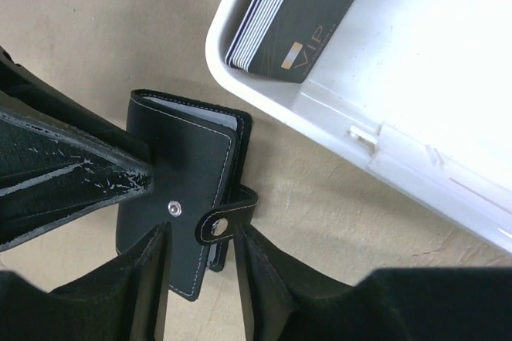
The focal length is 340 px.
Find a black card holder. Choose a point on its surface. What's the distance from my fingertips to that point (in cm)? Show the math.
Where the fingertips would meet: pixel (202, 242), depth ≈ 14.6 cm
Black card holder: pixel (194, 133), depth ≈ 17.0 cm
Ahead = object depth - fingertip depth = 17.0 - 14.6 = 2.4 cm
Right of the fingertips ≈ -0.5 cm
Down from the fingertips ≈ -4.9 cm
Straight-line distance = sqrt(ahead^2 + right^2 + down^2) = sqrt(2.4^2 + (-0.5)^2 + (-4.9)^2) = 5.5 cm
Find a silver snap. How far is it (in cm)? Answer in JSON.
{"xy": [174, 205], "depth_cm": 18.3}
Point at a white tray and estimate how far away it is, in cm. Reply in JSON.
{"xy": [410, 101], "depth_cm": 14.6}
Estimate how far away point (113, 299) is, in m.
0.068
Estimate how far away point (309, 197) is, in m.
0.178
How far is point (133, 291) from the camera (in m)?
0.083
